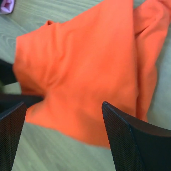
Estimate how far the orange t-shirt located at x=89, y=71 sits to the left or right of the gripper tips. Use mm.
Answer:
right by 36
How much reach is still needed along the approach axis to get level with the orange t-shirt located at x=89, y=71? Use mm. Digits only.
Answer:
66
